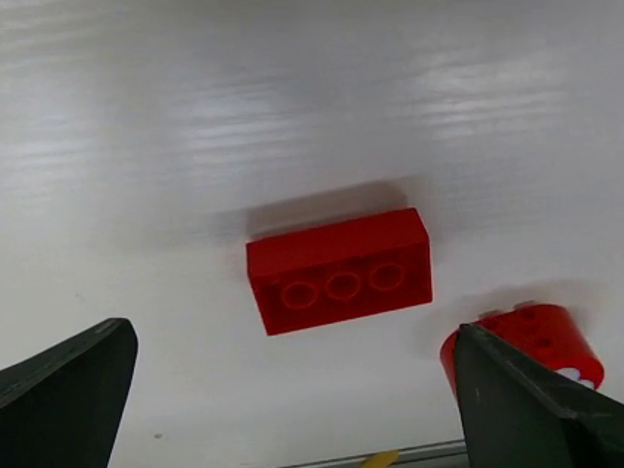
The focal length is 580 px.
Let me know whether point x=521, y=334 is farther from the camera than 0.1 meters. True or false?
True.
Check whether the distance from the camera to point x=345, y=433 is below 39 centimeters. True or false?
True.
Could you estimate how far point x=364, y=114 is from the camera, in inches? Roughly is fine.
Maybe 8 inches.
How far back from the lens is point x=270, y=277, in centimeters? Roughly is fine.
Approximately 20 centimeters.
